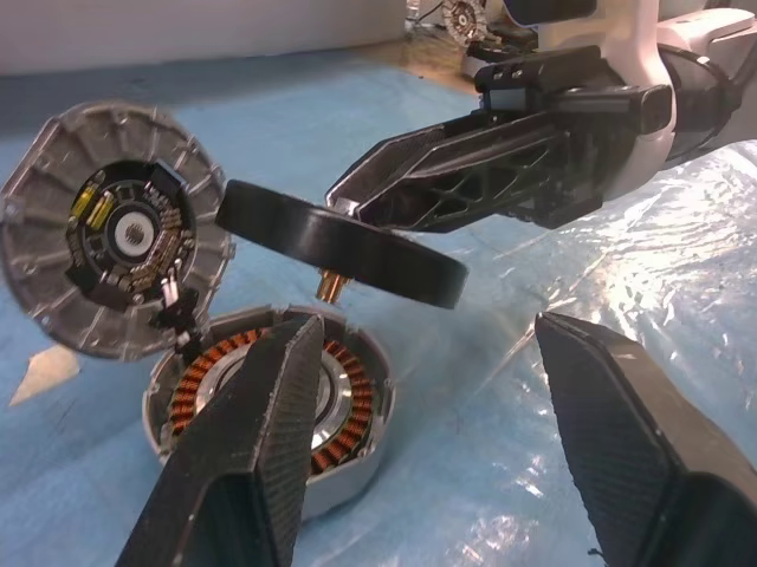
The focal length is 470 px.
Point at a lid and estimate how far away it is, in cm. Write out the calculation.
Pixel: (111, 200)
Endpoints: (96, 103), (131, 360)
Span in pixels = sqrt((131 - 96)^2 + (360 - 103)^2) = 259 px
Real span ≈ 8.9 cm
Distance = focal length * real span / span in pixels = 470 * 8.9 / 259 = 16.2 cm
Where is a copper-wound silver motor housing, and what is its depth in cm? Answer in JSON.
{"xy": [356, 390], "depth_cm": 18.7}
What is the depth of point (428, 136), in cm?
16.6
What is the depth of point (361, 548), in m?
0.17
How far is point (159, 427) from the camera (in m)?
0.16
